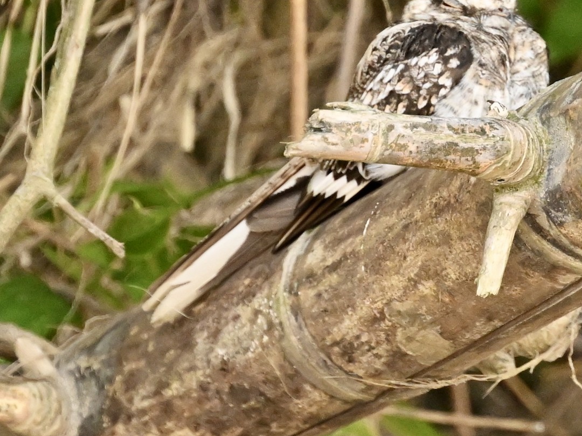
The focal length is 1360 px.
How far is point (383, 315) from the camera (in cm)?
76.4
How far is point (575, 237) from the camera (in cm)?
67.8
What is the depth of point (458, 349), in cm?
76.3
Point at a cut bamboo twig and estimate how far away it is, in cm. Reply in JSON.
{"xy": [442, 151], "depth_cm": 62.2}
